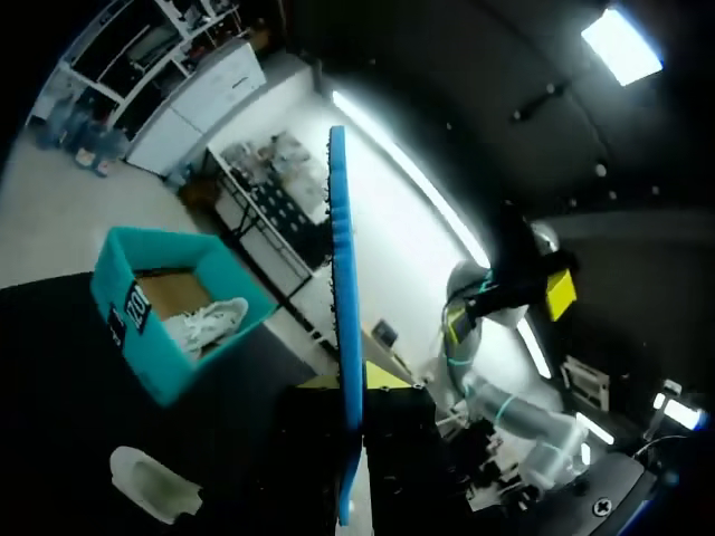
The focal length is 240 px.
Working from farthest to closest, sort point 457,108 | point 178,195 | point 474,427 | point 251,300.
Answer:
point 474,427
point 178,195
point 457,108
point 251,300

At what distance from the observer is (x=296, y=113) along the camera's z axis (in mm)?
2952

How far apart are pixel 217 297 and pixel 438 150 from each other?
3.126m

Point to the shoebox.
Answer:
(156, 334)

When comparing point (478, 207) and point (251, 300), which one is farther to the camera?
point (478, 207)

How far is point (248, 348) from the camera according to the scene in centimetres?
63.3

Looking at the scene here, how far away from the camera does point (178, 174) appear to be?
2.165 metres

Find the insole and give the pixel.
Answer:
[345,325]

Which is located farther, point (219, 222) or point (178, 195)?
point (219, 222)

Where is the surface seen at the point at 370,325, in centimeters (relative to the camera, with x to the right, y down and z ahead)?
(16.2, 67.0, 302.0)

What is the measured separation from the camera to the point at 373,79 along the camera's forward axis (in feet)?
8.327

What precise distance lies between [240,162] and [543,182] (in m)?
3.801

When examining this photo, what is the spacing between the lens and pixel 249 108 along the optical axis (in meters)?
2.340

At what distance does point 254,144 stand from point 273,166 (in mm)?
565

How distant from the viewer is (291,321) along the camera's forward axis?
3024 millimetres

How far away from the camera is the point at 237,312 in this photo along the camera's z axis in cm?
55.0

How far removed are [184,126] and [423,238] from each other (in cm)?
345.4

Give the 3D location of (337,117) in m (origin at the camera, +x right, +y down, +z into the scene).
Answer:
(-0.302, -2.367, 3.004)

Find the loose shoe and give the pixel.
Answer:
[156,491]

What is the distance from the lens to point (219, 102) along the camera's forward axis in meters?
1.914
